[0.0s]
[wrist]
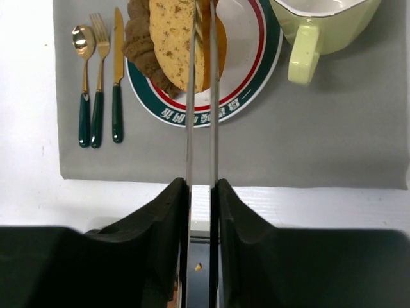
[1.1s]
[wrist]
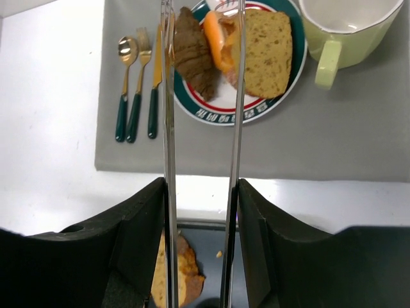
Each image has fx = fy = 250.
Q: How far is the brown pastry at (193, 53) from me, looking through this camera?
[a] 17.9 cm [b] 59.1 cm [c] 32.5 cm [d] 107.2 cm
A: [c] 32.5 cm
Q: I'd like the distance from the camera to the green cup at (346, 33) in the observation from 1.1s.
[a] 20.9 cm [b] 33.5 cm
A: [a] 20.9 cm
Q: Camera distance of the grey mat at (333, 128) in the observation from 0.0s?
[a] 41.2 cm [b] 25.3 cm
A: [b] 25.3 cm
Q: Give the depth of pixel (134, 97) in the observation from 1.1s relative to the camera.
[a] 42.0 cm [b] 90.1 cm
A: [a] 42.0 cm
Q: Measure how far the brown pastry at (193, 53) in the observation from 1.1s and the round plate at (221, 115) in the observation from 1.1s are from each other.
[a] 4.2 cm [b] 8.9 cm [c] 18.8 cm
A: [b] 8.9 cm
